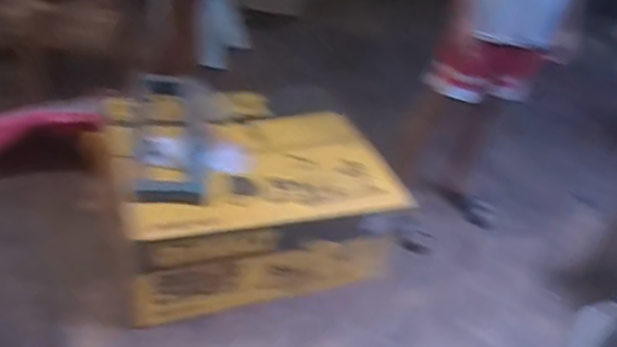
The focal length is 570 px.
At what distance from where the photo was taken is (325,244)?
1758mm

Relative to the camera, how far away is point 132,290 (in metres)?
1.598

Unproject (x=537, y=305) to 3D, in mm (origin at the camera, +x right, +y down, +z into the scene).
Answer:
(891, 513, 2197)

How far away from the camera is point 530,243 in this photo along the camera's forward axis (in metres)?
2.358

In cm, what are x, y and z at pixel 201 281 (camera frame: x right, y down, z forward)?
(-31.4, 31.7, 165.9)

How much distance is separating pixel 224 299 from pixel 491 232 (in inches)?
47.48

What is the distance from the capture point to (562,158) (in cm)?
242.0

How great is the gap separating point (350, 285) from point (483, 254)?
0.737 meters

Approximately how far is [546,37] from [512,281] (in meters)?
0.964

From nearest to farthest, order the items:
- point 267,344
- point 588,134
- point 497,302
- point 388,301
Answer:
point 267,344, point 388,301, point 497,302, point 588,134

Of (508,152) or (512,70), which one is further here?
(508,152)

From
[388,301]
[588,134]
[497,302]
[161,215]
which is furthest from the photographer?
[588,134]

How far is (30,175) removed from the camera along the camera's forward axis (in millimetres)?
2025

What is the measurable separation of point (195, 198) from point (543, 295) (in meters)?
1.454

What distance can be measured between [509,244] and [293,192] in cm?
108.6

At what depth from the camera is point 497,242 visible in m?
2.351

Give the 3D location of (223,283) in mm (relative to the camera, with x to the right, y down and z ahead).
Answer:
(-253, 328, 1690)

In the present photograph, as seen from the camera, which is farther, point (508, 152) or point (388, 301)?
point (508, 152)

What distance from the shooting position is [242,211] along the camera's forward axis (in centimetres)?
165.3

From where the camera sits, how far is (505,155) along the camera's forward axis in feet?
7.842

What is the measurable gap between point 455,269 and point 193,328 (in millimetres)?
1089

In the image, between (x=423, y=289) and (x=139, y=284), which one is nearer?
(x=139, y=284)

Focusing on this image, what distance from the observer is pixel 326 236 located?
5.718 ft
